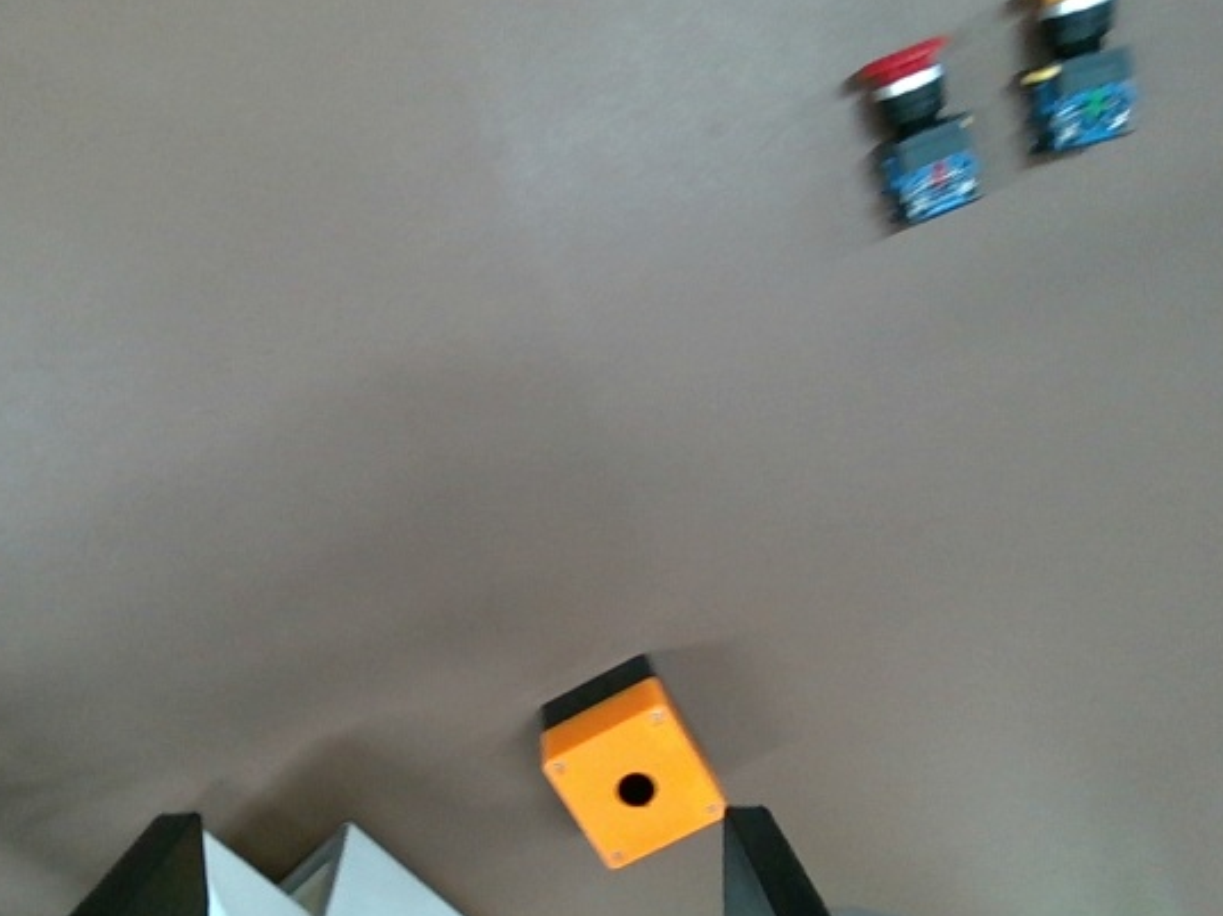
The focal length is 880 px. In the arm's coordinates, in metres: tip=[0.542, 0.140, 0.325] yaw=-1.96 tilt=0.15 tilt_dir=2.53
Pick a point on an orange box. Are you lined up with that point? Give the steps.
Orange box: pixel (625, 769)
Where the gripper would land: (515, 456)
Gap right in the picture ≈ 0.057 m
Gap up in the picture ≈ -0.155 m
Picture right, in the arm's axes = (cos(yaw), sin(yaw)) = (cos(-1.96), sin(-1.96)) = (-0.379, -0.925)
Picture up, in the arm's axes = (-sin(yaw), cos(yaw)) = (0.925, -0.379)
Move = gap right · picture right + gap up · picture up = 0.057 · (-0.379, -0.925) + (-0.155) · (0.925, -0.379) = (-0.165, 0.006) m
Target = tip + move = (0.542, 0.140) + (-0.165, 0.006) = (0.377, 0.146) m
Distance to move = √((-0.165)² + 0.006²) = 0.165 m
Lined up (within 0.02 m)? 0.165 ≥ 0.02, so no
